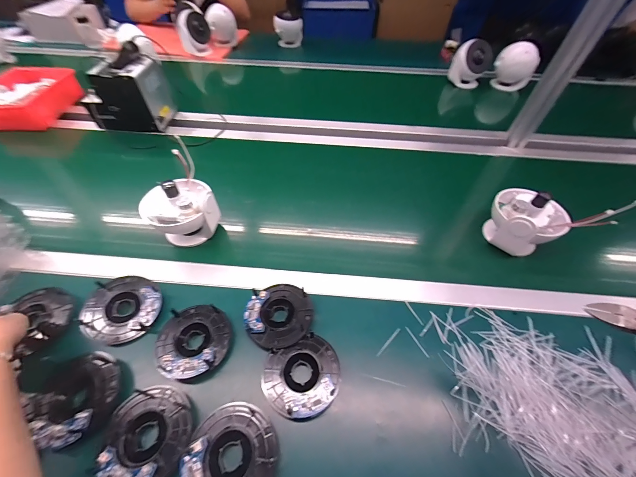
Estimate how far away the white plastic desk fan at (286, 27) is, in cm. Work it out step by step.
Edges: (287, 10), (287, 48)
True span ≈ 16.4 cm
Span in the image = 48 - 10 = 38 px
Focal length ≈ 270 px
Depth = focal length · true span / span in the image = 270 · 16.4 / 38 = 116.5 cm
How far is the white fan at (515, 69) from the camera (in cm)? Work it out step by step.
Edges: (515, 42), (514, 91)
True span ≈ 16.7 cm
Span in the image = √((515 - 514)² + (91 - 42)²) = 49 px
Depth = focal length · true span / span in the image = 270 · 16.7 / 49 = 92.0 cm
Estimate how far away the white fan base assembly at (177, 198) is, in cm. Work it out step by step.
Edges: (184, 143), (144, 221)
True span ≈ 15.9 cm
Span in the image = √((184 - 144)² + (221 - 143)²) = 88 px
Depth = focal length · true span / span in the image = 270 · 15.9 / 88 = 48.8 cm
